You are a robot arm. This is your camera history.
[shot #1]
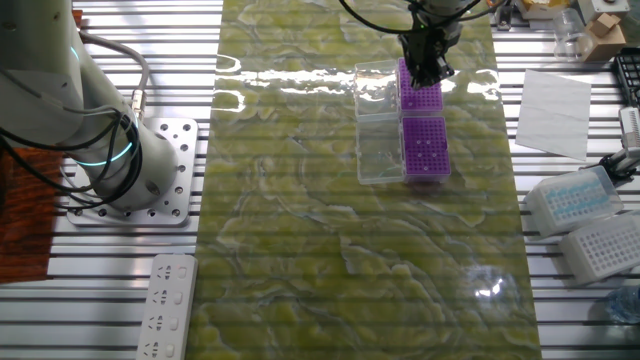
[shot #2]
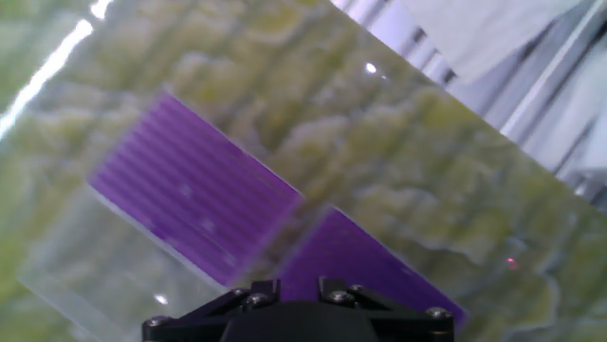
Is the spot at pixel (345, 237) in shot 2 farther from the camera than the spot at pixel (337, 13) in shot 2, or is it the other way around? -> Of the spot at pixel (345, 237) in shot 2 and the spot at pixel (337, 13) in shot 2, the one with the larger depth is the spot at pixel (337, 13) in shot 2.
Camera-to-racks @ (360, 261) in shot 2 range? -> The camera sees the racks @ (360, 261) in shot 2 at a depth of 11.4 inches.
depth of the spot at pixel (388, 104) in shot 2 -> The depth of the spot at pixel (388, 104) in shot 2 is 13.5 inches.
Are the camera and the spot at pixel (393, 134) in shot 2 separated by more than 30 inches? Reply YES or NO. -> NO
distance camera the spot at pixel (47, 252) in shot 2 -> Measured from the camera, the spot at pixel (47, 252) in shot 2 is 12.7 inches away.
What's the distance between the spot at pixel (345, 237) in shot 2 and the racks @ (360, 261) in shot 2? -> Going straight from the spot at pixel (345, 237) in shot 2 to the racks @ (360, 261) in shot 2 covers 0.7 inches.
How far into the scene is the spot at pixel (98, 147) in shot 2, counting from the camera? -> The photo places the spot at pixel (98, 147) in shot 2 at a depth of 13.0 inches.
